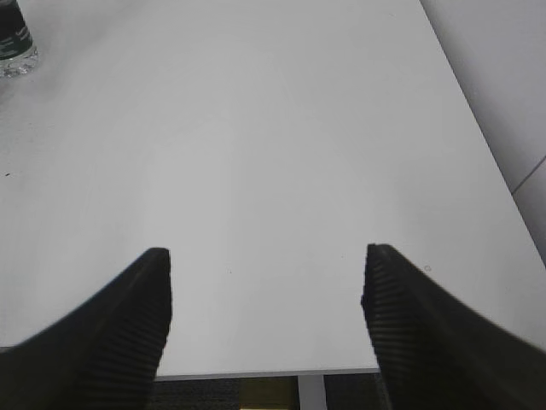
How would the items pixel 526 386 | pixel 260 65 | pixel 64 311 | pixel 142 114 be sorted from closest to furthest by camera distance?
pixel 526 386 < pixel 64 311 < pixel 142 114 < pixel 260 65

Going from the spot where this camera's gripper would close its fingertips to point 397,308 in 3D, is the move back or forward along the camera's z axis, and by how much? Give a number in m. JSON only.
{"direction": "back", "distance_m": 0.025}

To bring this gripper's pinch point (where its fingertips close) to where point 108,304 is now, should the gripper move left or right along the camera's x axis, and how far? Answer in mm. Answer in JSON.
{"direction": "left", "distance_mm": 33}

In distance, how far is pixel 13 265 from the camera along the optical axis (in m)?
0.355

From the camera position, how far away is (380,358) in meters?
0.109

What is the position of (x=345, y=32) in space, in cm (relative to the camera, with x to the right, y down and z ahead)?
(9.9, -21.9, 58.7)

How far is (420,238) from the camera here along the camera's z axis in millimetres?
402

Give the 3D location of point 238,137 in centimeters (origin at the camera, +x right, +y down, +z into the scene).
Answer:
(-4.0, -5.8, 45.9)

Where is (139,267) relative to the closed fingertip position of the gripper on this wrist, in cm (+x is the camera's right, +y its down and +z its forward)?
(-3.2, -0.7, -1.9)

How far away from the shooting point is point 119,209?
0.395 meters

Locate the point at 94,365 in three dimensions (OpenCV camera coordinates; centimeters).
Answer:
(-3.0, 2.9, 7.0)

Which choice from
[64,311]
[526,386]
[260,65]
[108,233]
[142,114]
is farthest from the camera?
[260,65]

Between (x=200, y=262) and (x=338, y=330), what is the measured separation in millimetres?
131

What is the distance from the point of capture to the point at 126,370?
0.086 metres

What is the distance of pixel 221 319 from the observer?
343mm

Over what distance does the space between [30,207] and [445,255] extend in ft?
1.272

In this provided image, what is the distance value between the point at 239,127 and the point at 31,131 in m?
0.215

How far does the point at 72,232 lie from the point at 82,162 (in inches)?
3.18

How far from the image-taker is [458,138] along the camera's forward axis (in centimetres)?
48.3

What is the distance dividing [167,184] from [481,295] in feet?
1.011

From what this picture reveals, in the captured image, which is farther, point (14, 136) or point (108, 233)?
point (14, 136)

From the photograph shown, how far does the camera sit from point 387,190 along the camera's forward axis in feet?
1.418

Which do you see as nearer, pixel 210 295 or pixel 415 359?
pixel 415 359

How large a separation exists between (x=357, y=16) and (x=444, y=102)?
7.58 inches

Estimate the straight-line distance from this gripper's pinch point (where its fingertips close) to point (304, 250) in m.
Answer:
0.268

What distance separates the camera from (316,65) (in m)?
0.541

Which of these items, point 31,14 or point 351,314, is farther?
point 31,14
